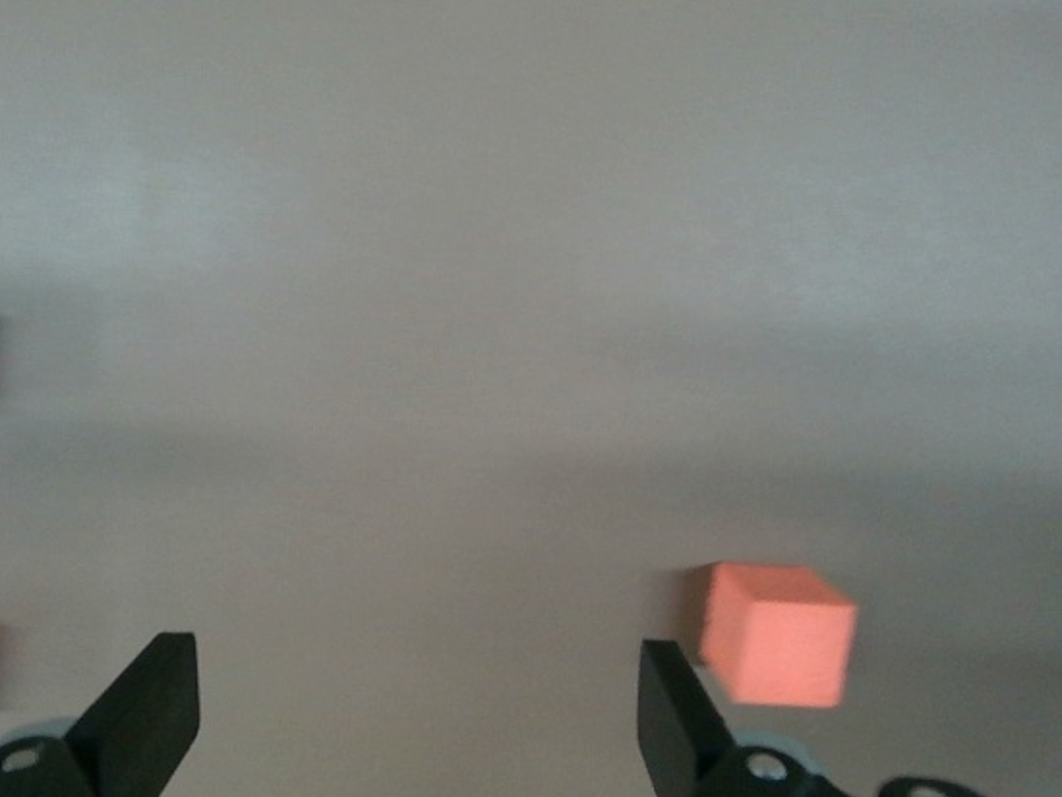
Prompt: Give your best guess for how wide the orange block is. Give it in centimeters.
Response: The orange block: about 8.3 centimeters.

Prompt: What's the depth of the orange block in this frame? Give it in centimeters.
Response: 42.4 centimeters or so.

